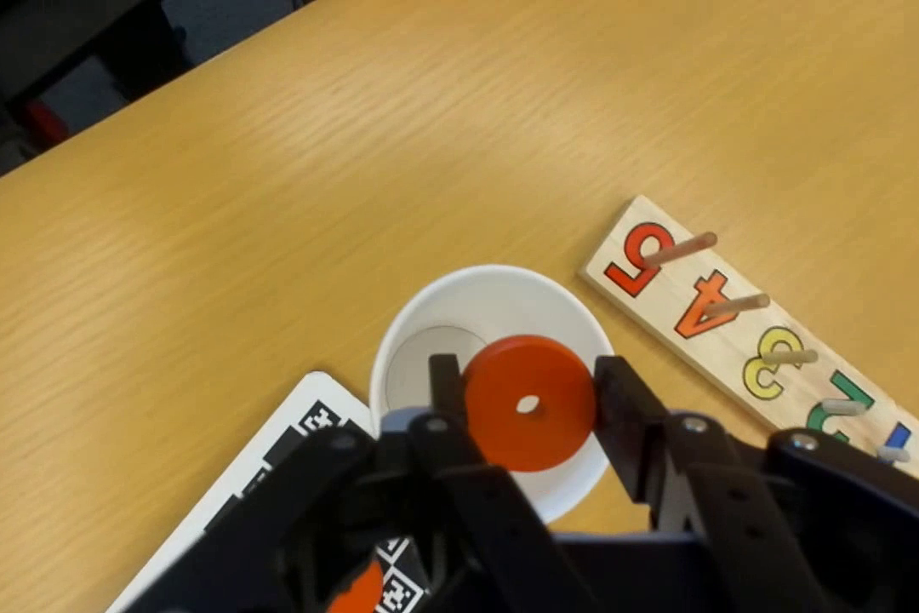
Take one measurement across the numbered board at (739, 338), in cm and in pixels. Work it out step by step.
Actual size ≈ 18.6 cm
Opposite edges: (610, 232), (875, 450)
Size in pixels = √((875 - 610)² + (450 - 232)²) = 343 px
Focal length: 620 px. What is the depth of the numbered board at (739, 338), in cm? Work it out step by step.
Depth = focal length × actual size / size in pixels = 620 × 18.6 / 343 = 33.6 cm
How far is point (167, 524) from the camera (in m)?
0.30
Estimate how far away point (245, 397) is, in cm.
30.6
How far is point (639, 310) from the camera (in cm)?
32.4
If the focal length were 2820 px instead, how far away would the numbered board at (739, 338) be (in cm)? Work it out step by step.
Depth = focal length × actual size / size in pixels = 2820 × 18.6 / 343 = 152.9 cm
